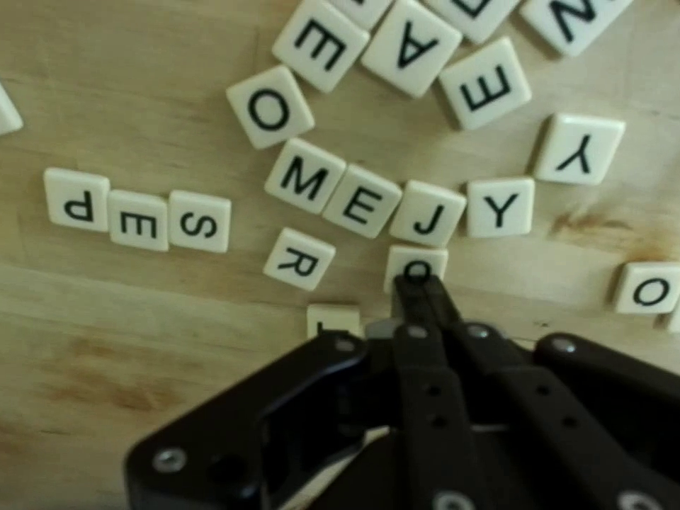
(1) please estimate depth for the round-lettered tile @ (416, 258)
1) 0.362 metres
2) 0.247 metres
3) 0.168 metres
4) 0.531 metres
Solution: 3
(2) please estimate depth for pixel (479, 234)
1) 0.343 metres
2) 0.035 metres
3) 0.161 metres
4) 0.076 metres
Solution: 3
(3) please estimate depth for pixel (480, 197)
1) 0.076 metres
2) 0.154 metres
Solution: 2
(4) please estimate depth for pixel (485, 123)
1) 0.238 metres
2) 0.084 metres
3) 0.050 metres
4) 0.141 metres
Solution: 4
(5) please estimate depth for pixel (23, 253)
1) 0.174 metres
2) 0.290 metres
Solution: 1
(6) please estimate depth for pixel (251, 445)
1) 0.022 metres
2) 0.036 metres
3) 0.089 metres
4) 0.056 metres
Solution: 3
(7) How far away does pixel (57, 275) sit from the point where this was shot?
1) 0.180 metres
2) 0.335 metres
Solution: 1
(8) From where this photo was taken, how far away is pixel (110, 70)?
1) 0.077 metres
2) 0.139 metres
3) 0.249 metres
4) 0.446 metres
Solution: 2
